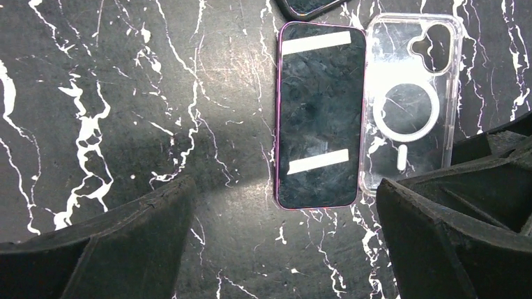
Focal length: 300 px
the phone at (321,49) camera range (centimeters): 23.4
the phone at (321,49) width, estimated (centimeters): 7.1
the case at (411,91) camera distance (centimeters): 26.5
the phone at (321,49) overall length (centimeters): 14.6
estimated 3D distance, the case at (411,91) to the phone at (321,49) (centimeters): 9.3
